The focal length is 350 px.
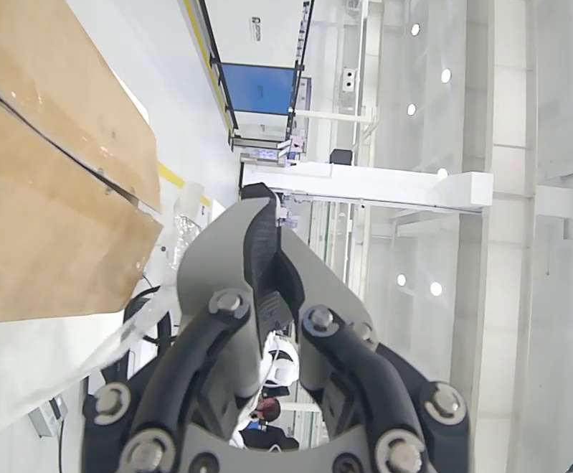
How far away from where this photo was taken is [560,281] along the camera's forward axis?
16.762 feet

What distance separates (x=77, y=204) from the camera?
0.257 m

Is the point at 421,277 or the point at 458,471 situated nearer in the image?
the point at 458,471

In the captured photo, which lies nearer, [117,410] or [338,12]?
[117,410]

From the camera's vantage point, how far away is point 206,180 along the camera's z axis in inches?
176.70

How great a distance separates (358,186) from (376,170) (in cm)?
42.6

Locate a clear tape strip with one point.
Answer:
(118, 338)

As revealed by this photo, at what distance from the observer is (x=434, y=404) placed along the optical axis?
0.073 m

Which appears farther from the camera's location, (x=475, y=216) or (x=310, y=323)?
(x=475, y=216)

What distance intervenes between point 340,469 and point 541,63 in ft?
23.569

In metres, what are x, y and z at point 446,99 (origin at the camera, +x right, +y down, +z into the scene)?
(3.032, -2.603, 6.442)

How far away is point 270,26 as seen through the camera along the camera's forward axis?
335.1 cm

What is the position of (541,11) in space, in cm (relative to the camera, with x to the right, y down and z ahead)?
(407.1, -358.1, 515.7)

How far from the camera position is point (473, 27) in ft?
19.541

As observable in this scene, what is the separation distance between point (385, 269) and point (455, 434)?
7.772 m

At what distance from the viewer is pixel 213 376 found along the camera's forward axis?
0.083 metres

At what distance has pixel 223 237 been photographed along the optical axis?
0.110 meters

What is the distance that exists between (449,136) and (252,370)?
7185mm
